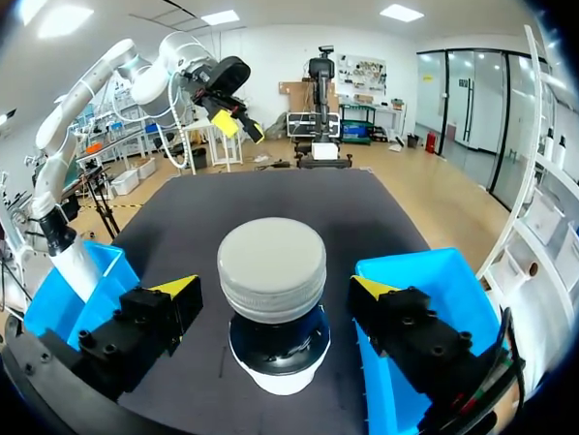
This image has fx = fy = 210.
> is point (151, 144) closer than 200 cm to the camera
nope
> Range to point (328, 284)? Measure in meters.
0.287 m
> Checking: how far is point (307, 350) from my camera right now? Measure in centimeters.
8.6 cm
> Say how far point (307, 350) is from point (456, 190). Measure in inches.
121.1 in
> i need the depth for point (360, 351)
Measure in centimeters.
19.7 cm
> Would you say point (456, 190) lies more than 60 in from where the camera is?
yep
